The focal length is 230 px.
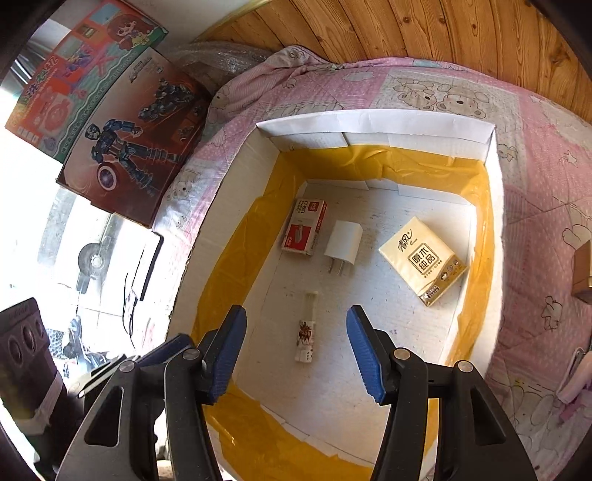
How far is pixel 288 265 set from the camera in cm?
27.9

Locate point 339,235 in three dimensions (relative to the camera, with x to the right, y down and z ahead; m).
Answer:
(0.047, -0.016, 0.241)

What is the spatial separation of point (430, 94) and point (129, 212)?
719 millimetres

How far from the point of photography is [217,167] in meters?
0.454

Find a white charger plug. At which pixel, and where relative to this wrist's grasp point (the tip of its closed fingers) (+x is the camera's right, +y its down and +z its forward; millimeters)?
(342, 242), offset (48, -44, 107)

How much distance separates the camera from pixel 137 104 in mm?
401

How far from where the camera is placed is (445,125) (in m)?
0.118

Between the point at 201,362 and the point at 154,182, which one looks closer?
the point at 201,362

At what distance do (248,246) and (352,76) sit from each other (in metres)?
0.393

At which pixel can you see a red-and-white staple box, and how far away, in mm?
[303,228], 271 mm

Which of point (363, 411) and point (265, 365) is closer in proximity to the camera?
point (363, 411)

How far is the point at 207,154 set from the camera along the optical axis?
0.477 m

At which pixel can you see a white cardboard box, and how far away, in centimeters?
(370, 124), 15.4 centimeters

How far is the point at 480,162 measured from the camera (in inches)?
5.09

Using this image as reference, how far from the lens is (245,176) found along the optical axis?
221 mm

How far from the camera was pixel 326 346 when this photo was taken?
22.6 centimetres

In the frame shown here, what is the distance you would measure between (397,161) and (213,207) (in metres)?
0.176

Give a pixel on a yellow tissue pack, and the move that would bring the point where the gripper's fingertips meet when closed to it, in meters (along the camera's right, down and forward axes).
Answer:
(422, 259), offset (0.113, -0.028, 0.054)

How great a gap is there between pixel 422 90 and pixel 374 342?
0.391 m

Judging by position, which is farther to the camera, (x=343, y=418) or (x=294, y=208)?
(x=294, y=208)

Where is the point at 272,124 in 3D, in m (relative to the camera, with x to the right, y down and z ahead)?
(-0.022, -0.125, 0.201)

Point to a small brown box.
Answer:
(583, 270)
